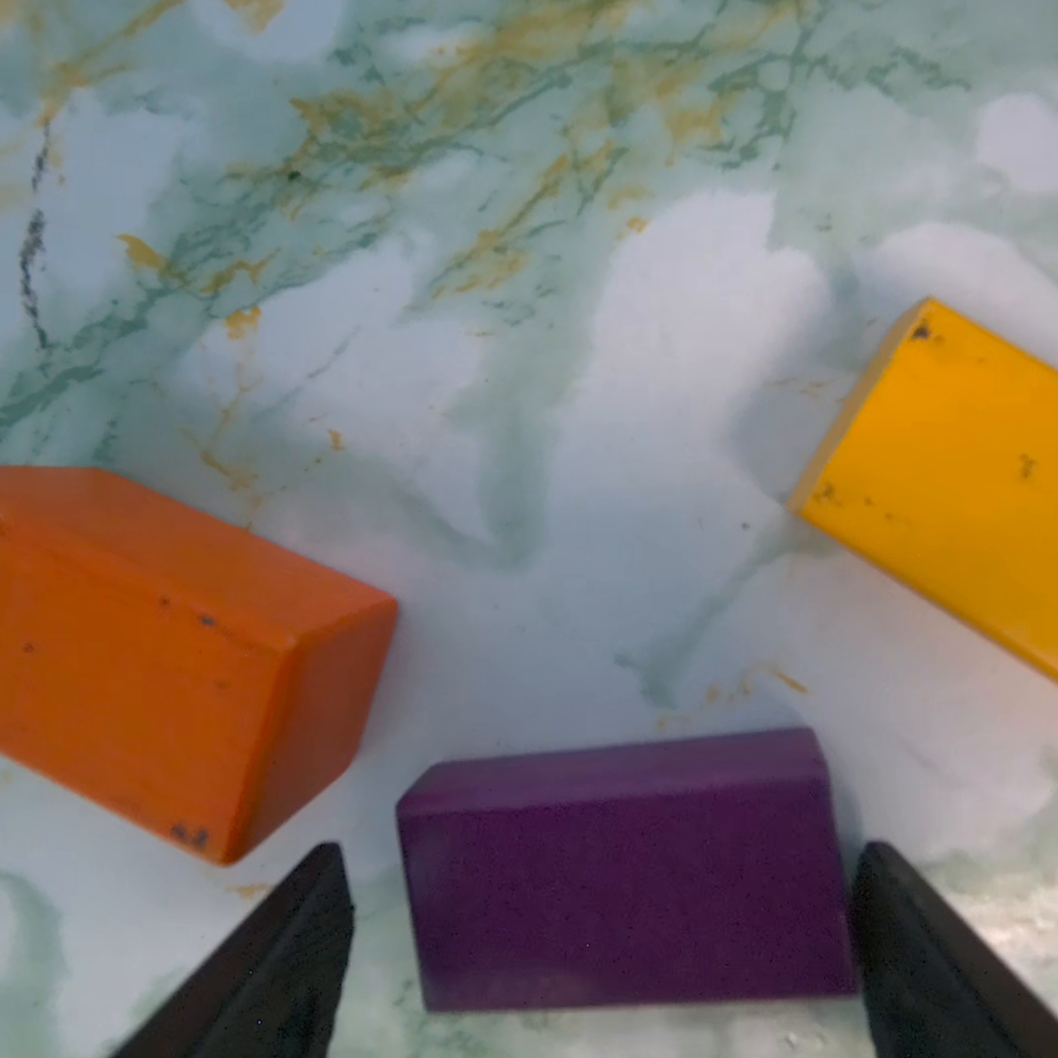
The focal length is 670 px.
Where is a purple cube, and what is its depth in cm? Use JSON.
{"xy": [630, 875], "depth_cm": 8.9}
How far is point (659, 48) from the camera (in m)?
0.099
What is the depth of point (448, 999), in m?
0.094
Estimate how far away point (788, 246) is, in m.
0.097
